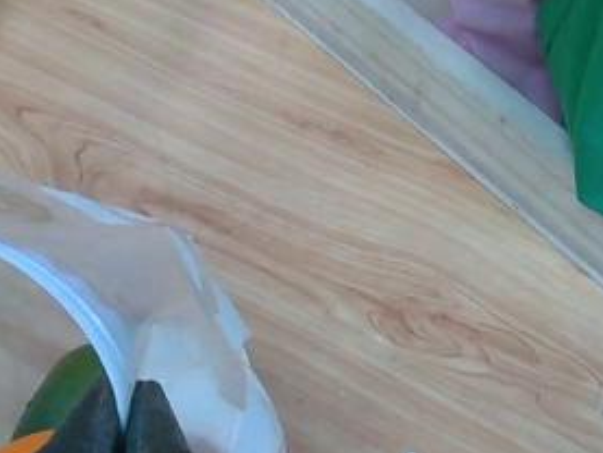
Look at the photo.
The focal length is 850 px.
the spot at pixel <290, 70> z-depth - 47.1 centimetres
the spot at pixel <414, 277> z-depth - 43.0 centimetres
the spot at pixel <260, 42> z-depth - 47.6 centimetres
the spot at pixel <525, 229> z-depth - 45.1 centimetres
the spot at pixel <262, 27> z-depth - 48.0 centimetres
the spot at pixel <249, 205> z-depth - 43.3 centimetres
